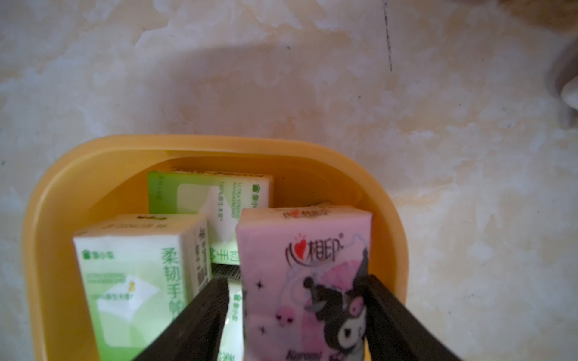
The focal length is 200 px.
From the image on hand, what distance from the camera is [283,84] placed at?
5.62 inches

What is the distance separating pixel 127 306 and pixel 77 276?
0.108ft

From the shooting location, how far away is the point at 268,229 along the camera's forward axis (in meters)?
0.075

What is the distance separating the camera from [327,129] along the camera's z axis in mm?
145

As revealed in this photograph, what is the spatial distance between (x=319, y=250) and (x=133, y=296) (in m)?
0.095

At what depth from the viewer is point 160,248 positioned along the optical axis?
0.096 m

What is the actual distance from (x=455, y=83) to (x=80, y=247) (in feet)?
0.771

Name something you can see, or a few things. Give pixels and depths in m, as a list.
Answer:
- yellow-orange storage box (56, 194): 0.092 m
- pink pack (300, 249): 0.075 m

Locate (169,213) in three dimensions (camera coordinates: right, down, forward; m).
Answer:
(-0.070, 0.019, 0.118)

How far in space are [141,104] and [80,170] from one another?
0.245ft

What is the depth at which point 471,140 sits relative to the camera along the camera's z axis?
14.2cm

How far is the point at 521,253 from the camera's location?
0.150 m

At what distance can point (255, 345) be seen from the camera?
0.078m

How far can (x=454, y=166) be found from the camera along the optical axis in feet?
0.472

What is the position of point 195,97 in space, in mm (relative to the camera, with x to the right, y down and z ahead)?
(-68, -54, 146)

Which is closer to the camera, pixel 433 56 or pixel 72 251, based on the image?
pixel 72 251

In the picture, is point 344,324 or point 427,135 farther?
point 427,135
